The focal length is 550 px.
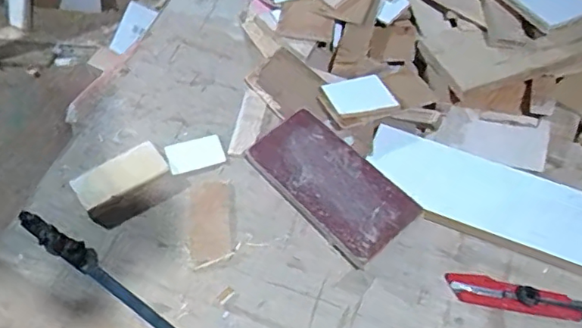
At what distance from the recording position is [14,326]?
0.542 metres

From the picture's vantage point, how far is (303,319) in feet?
1.818

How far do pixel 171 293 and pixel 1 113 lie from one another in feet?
4.223

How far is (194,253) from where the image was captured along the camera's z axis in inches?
23.23

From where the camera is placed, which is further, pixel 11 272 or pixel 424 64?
pixel 424 64

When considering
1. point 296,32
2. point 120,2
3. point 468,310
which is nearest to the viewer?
point 468,310

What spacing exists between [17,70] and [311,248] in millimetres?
1413

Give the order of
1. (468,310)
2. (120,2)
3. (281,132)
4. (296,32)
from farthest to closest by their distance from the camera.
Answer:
(120,2) → (296,32) → (281,132) → (468,310)

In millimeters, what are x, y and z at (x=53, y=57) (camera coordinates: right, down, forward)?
(-721, -324, 1698)

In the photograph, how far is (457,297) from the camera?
1.867 ft

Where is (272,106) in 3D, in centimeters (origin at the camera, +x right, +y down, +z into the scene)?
(-2.3, -7.2, 69.5)

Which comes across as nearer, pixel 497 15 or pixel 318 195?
pixel 318 195

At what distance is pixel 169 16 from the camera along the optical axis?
31.58 inches

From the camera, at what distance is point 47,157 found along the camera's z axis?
5.077ft

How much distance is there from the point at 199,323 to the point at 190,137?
9.06 inches

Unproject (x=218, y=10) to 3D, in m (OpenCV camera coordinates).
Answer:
(-0.105, -0.221, 0.801)

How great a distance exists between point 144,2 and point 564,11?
125.3cm

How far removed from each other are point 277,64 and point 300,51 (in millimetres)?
39

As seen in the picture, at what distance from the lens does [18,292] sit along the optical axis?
0.563 metres

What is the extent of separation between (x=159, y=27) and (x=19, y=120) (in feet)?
3.342

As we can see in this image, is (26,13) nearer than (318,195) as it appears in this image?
No

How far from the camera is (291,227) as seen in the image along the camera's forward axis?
1.999 ft

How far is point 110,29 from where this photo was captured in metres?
1.698
